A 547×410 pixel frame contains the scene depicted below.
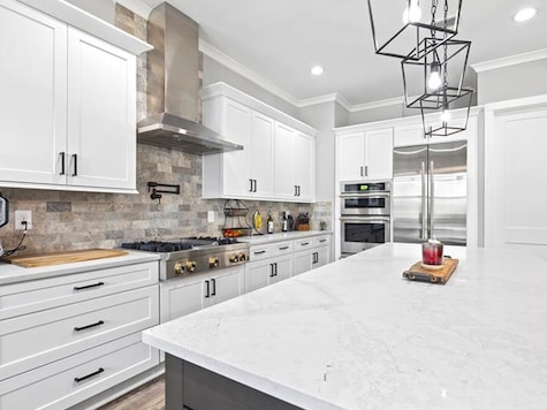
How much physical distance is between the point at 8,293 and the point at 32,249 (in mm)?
602

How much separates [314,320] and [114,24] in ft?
9.26

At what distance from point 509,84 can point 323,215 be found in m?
2.74

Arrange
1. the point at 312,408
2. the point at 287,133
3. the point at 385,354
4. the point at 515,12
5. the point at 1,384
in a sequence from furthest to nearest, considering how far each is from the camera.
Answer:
the point at 287,133 > the point at 515,12 > the point at 1,384 > the point at 385,354 > the point at 312,408

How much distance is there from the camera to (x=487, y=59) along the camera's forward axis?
3.43 m

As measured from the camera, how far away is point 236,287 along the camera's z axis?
9.52ft

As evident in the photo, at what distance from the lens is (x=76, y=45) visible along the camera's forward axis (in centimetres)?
215

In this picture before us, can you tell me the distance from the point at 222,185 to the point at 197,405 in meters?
2.57

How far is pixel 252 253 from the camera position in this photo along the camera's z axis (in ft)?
10.2

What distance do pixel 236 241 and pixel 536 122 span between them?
136 inches

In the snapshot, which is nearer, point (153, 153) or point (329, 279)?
point (329, 279)

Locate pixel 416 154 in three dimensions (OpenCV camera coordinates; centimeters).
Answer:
(179, -62, 388)

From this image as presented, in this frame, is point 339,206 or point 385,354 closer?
point 385,354

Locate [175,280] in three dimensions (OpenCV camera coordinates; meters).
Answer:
(-0.70, 0.55, 2.38)

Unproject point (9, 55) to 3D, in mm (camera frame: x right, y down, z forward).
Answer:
(-1436, -816, 1872)

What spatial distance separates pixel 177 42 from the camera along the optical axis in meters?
2.84

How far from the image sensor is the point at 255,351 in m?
0.68

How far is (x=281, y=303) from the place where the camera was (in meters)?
1.01

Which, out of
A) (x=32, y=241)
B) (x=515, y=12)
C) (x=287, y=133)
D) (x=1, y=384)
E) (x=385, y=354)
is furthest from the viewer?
(x=287, y=133)

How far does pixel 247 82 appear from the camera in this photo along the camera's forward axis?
396cm

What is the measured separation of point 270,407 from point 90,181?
6.76 feet

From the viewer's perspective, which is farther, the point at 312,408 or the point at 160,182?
the point at 160,182

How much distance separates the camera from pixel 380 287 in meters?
1.20
